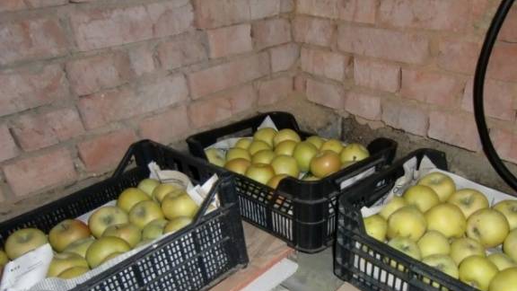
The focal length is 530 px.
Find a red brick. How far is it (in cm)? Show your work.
Pixel: (130, 23)
Opposite edges: (74, 32), (192, 13)
Span in the image = √((192 - 74)² + (32 - 13)²) = 120 px
Actual span ≈ 22.5 cm
Depth = focal length · actual span / span in the image = 530 · 22.5 / 120 = 99.4 cm
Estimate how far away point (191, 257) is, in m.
0.833
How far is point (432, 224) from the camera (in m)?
0.917
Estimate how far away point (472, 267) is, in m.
0.826
